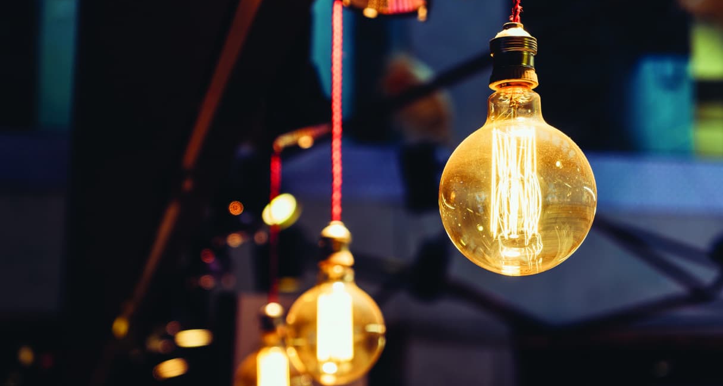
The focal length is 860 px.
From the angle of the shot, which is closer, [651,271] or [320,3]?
[320,3]

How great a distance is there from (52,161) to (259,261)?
9.65ft

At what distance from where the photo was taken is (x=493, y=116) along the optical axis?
112 cm

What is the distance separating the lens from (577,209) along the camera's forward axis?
1029 millimetres

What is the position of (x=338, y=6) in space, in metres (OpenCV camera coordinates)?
(-0.06, -0.45, 2.10)

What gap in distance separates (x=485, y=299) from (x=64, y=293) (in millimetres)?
2457

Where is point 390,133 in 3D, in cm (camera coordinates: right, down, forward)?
(28, -57, 819)

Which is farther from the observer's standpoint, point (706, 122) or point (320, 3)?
point (706, 122)

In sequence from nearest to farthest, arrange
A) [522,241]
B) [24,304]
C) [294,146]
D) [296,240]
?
1. [522,241]
2. [294,146]
3. [296,240]
4. [24,304]

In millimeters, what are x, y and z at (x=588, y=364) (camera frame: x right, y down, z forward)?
(2223, 1687, 8487)

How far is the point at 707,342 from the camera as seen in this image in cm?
771

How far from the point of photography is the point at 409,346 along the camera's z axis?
764 centimetres

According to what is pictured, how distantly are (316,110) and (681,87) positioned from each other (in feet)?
23.1

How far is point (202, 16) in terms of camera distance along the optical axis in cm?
214

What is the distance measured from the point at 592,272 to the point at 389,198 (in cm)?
201

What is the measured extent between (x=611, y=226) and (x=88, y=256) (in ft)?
8.54

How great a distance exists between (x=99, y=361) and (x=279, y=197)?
244 centimetres

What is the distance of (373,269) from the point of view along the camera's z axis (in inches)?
250

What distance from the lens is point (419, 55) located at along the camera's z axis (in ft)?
26.0

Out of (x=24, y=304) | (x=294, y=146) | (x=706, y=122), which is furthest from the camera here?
(x=706, y=122)

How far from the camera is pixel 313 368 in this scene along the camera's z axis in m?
2.06

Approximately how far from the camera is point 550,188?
1018 millimetres
